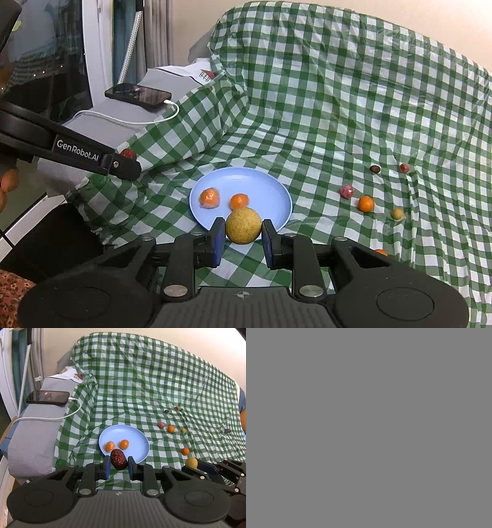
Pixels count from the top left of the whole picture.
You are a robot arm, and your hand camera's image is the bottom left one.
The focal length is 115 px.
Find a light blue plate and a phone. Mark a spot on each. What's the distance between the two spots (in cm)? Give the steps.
Light blue plate: pixel (138, 442), depth ≈ 47.9 cm
Phone: pixel (47, 397), depth ≈ 33.0 cm
Gap in the image plane ≈ 36.8 cm
Depth gap = 47.9 - 33.0 = 14.9 cm
Total distance = √(gap in the image plane² + depth gap²) = √(36.8² + 14.9²) = 39.7 cm
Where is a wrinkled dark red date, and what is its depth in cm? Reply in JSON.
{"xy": [118, 459], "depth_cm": 13.9}
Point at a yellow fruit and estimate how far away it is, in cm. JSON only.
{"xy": [191, 463], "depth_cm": 16.6}
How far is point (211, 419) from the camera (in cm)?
71.2
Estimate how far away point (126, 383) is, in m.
0.697
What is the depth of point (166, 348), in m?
0.590
